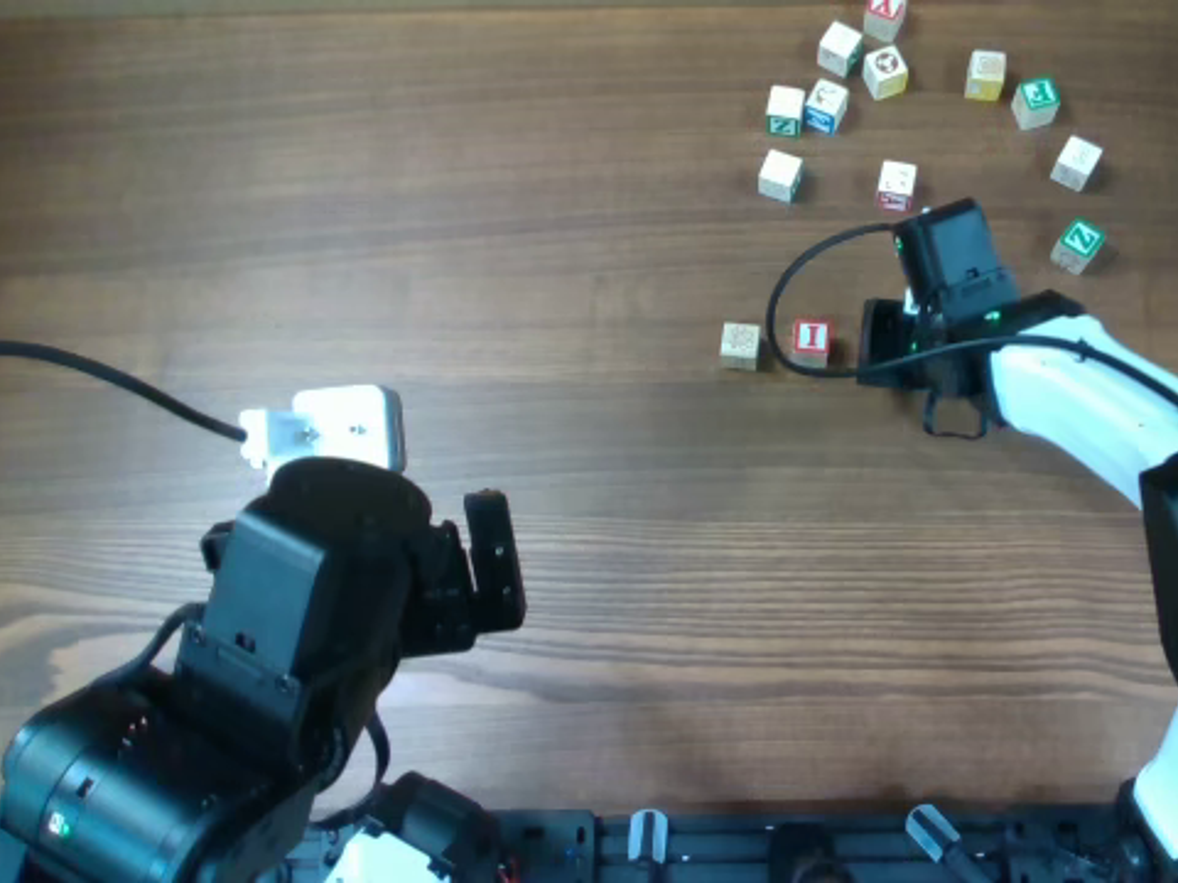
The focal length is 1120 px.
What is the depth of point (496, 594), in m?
0.54
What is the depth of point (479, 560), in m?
0.54
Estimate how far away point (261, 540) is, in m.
0.38
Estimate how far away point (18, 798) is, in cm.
35.1
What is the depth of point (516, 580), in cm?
54.1
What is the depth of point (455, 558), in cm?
51.3
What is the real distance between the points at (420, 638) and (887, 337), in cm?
44.1
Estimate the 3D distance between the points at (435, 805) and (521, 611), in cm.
22.8
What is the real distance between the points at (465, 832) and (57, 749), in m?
0.37
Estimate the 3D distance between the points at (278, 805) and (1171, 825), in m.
0.50
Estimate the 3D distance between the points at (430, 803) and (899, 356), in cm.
45.0
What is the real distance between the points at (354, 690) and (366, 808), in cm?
31.9
